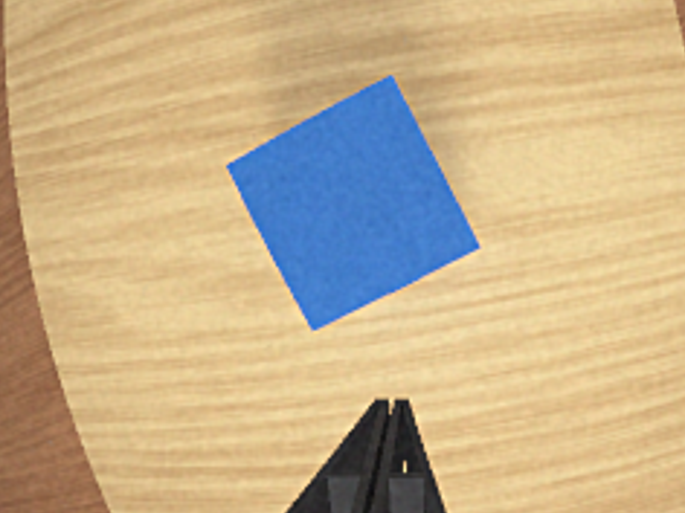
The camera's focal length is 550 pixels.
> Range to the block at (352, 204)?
5.9 in
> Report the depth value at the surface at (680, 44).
6.8 in
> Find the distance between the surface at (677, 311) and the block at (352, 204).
5.6 in
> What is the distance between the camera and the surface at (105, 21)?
8.2 in
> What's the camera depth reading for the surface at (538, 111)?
7.3 in
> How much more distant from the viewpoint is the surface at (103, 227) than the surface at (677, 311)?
1.3 in
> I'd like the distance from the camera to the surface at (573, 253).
7.6 in
